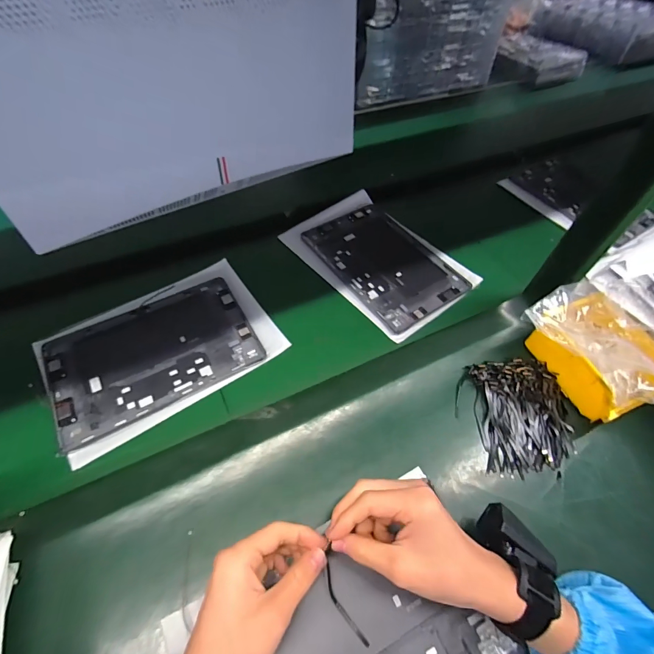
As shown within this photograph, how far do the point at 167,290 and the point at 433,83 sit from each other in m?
0.897

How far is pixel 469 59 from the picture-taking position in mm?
936

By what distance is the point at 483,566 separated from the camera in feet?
0.926

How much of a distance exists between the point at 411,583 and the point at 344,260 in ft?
1.464

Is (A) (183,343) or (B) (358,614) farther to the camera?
(A) (183,343)

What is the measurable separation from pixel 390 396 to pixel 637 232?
1.959ft

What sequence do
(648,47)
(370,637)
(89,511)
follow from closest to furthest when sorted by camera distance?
(370,637) → (89,511) → (648,47)

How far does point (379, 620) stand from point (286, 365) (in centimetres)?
28.4

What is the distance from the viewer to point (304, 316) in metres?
0.523

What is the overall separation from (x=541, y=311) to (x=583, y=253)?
0.297 ft

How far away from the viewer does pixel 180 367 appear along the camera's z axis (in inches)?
18.46

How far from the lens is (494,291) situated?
1.810 ft

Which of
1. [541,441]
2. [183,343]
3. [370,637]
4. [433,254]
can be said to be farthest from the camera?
[433,254]

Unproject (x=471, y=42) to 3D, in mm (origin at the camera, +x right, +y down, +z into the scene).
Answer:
(368, -724, 901)

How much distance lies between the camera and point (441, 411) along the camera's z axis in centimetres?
44.5

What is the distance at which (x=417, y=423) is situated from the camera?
435mm

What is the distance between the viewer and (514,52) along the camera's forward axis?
1.029m

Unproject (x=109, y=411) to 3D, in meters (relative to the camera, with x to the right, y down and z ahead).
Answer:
(-0.265, 0.103, 0.432)

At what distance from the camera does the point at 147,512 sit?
1.235ft

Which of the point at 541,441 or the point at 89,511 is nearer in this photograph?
the point at 89,511

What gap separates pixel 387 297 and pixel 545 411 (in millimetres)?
257

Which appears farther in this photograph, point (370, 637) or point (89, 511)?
point (89, 511)

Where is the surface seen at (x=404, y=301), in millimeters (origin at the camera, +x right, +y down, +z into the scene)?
(119, -39, 544)
